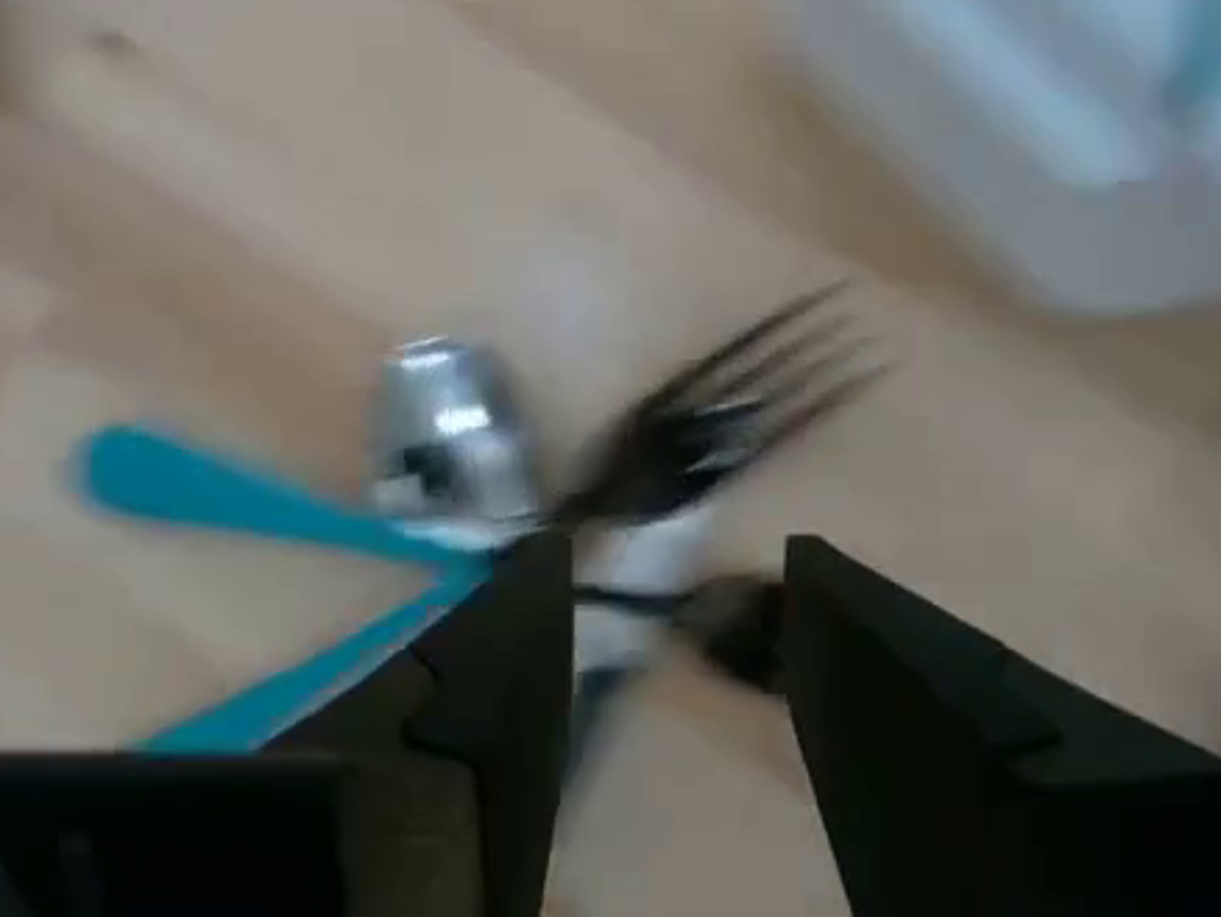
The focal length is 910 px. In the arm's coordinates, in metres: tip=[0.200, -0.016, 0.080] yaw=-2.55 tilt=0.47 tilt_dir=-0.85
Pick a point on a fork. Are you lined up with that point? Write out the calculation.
Fork: at (728, 411)
Spot straight below the gripper: (674, 546)
Gap right in the image: about 0.012 m
Gap up in the image: about 0.029 m
Image right, in the arm's axes = (cos(yaw), sin(yaw)) = (cos(-2.55), sin(-2.55)) = (-0.830, -0.558)
Image up, in the arm's axes = (-sin(yaw), cos(yaw)) = (0.558, -0.830)
Move = gap right * image right + gap up * image up = 0.012 * (-0.830, -0.558) + 0.029 * (0.558, -0.830) = (0.006, -0.031) m
Goal = tip + move = (0.200, -0.016) + (0.006, -0.031) = (0.206, -0.047) m
Length of the move = sqrt(0.006^2 + (-0.031)^2) = 0.032 m
Lined up (within 0.02 m)? 0.032 >= 0.02, so no
